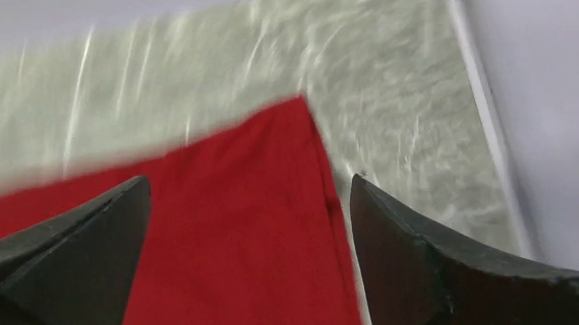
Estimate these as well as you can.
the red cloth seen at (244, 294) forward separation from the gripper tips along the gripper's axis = 2.6 centimeters
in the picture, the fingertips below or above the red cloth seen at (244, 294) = above
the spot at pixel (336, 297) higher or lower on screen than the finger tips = lower
